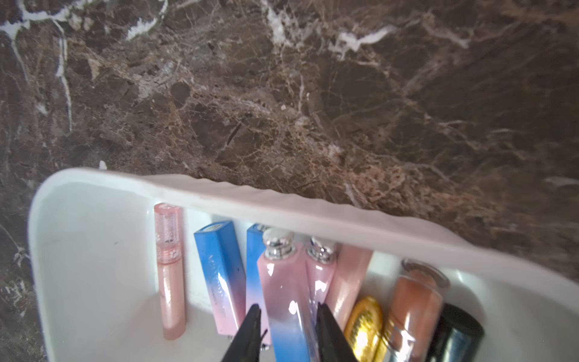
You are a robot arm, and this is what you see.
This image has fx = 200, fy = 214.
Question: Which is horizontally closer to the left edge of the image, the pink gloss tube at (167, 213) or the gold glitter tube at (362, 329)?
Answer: The pink gloss tube.

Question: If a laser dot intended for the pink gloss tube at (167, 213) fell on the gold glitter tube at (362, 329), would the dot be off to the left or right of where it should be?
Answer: Right.

